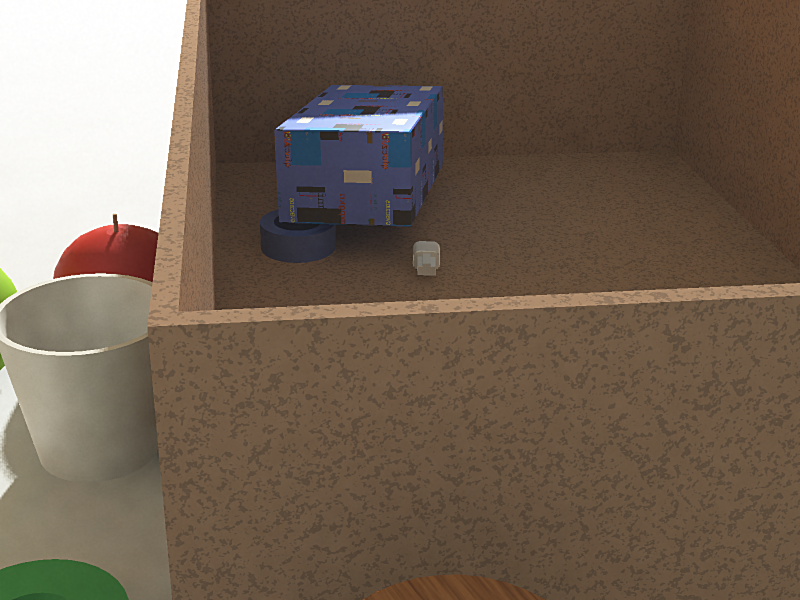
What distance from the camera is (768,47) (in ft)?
2.558

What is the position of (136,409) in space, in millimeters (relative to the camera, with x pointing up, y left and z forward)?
(-50, 121, 518)

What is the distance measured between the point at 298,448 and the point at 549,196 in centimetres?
55.7

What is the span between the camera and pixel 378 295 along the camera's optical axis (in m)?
0.704

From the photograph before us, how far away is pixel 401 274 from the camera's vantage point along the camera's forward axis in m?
0.732

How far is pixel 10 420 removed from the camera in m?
0.575

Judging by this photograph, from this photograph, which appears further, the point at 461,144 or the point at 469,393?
the point at 461,144

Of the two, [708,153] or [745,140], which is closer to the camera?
[745,140]

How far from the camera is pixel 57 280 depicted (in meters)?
0.550

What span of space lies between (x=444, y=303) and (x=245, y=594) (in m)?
0.115

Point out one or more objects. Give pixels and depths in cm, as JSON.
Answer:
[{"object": "cup", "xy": [83, 390], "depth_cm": 49.7}, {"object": "box", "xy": [360, 155], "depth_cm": 71.9}]

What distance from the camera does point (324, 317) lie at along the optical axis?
31.8 centimetres

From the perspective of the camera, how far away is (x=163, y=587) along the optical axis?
466mm

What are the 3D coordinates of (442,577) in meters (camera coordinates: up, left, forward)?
(-0.076, -0.012, 0.310)

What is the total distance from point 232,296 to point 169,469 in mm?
371

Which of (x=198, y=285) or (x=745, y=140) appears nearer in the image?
(x=198, y=285)

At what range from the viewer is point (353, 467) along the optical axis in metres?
0.342

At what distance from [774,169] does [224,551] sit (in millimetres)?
557
